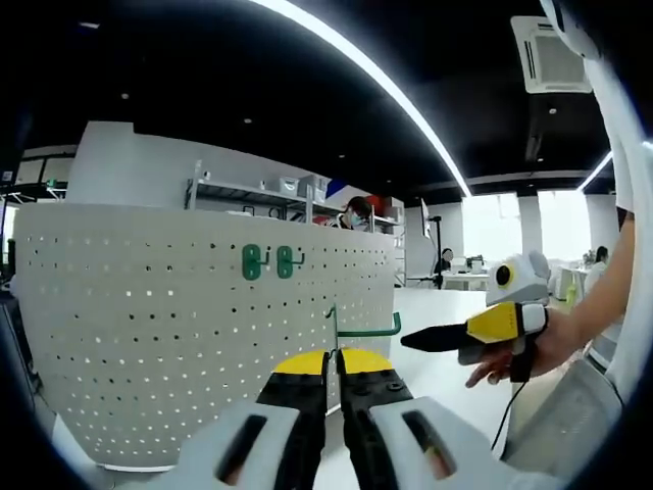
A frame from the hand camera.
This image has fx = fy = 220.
Quick one: depth of the point at 472,250?
A. 4.53 m B. 1.20 m C. 1.87 m D. 2.91 m
A
Is the long ceiling light strip at 389,91 out past 3 m from the camera?
A. Yes B. No
B
Estimate how far from the lens the point at 178,157 is.
A. 3.26 m B. 2.01 m
B
depth of the point at 383,349
A. 0.49 m B. 1.01 m
A
I'm wondering how far the long ceiling light strip at 389,91 is from the point at 383,349.
A. 0.97 m B. 0.44 m C. 4.68 m D. 2.13 m
D
Compute the depth of the point at 439,211 in camera coordinates.
A. 8.78 m B. 5.23 m C. 14.74 m
B
